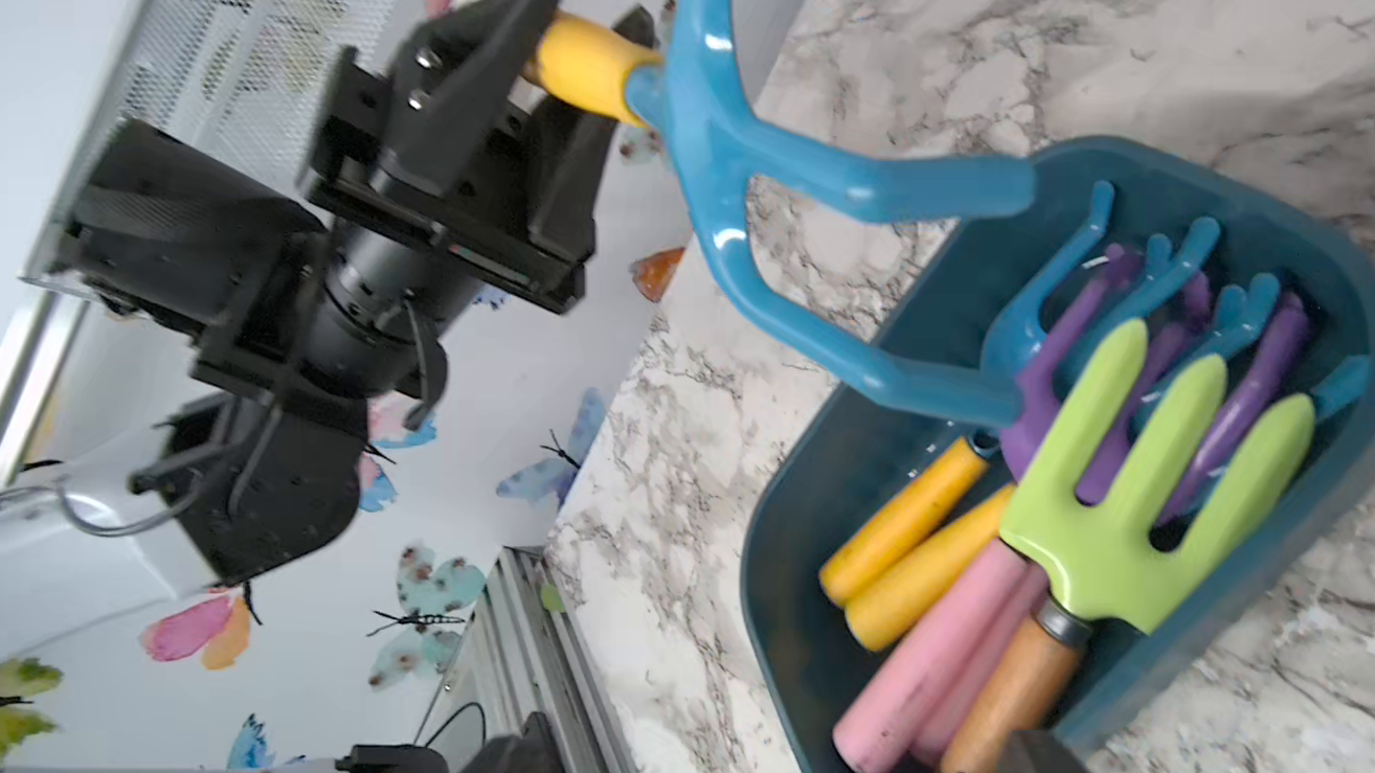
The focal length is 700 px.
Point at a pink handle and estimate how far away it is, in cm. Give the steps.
Position in the image: (880, 724)
Edge pixels: (850, 766), (1015, 552)
Span in the image = sqrt((1015 - 850)^2 + (766 - 552)^2) = 270 px
Actual span ≈ 10.0 cm
Distance = focal length * actual span / span in the image = 700 * 10.0 / 270 = 25.9 cm
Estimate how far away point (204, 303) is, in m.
0.247
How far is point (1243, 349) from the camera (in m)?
0.242
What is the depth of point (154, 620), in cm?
60.1
